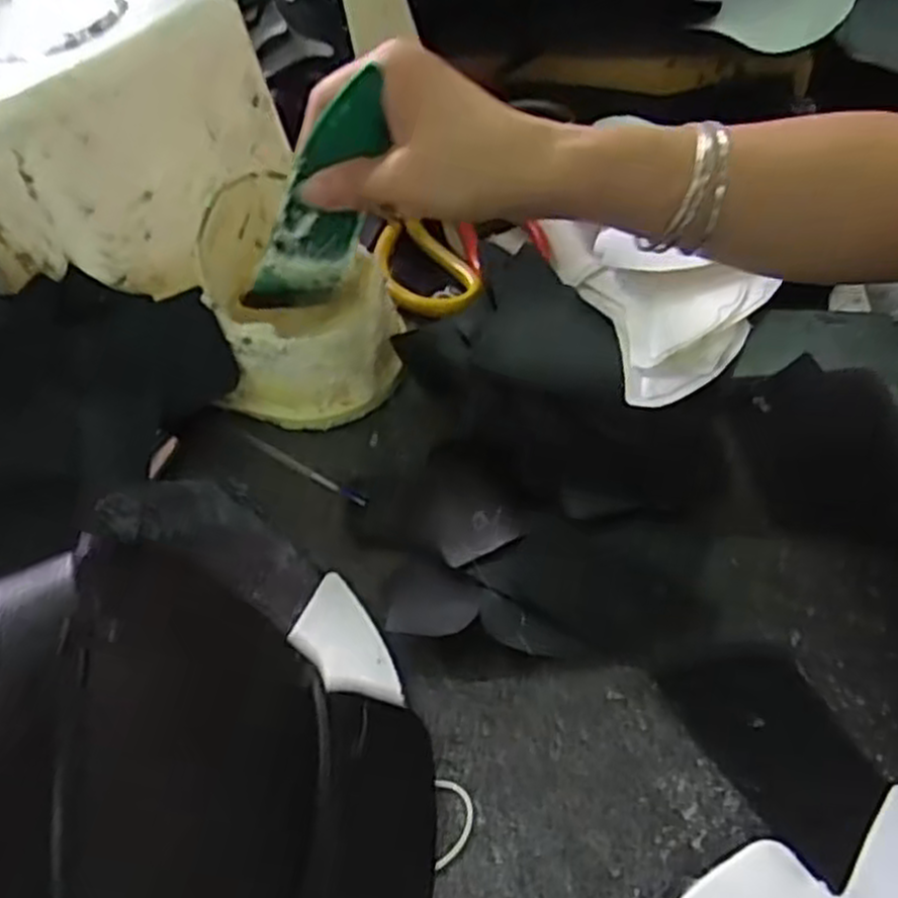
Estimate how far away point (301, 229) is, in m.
0.380
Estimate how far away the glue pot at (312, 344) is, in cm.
43.0
